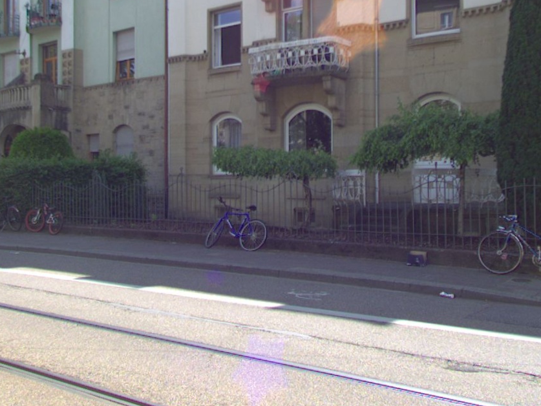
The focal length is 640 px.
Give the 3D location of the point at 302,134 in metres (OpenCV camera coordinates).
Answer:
(1.00, -2.15, 20.81)

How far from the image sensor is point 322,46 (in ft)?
59.6

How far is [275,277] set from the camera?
35.4 feet

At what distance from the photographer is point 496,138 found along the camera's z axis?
12.1m

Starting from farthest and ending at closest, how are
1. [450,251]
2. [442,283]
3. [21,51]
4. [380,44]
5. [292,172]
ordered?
[21,51] > [380,44] > [292,172] > [450,251] > [442,283]

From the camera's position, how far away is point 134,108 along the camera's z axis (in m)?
24.3

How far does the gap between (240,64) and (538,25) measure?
54.8 ft

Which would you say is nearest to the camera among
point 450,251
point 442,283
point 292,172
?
point 442,283

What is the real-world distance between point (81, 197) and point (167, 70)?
5.92 metres

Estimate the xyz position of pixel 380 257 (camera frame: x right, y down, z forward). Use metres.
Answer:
(1.98, 0.95, 11.95)

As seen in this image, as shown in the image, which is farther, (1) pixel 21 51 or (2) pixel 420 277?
(1) pixel 21 51

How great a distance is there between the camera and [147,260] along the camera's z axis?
1238 cm

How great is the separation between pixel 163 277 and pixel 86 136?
56.5ft

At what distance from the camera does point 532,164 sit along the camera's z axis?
10.9m

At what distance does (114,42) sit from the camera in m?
25.1

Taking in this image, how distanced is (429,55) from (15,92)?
16.5 meters

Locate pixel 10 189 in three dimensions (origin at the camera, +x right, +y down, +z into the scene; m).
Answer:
(-7.72, -0.39, 18.68)

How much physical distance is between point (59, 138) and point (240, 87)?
623cm

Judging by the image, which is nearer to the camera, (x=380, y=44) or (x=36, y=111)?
(x=380, y=44)

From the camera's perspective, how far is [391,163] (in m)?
13.9

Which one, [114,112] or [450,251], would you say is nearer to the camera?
[450,251]

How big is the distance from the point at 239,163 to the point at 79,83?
43.2 feet

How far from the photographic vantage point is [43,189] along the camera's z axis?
18.7 metres
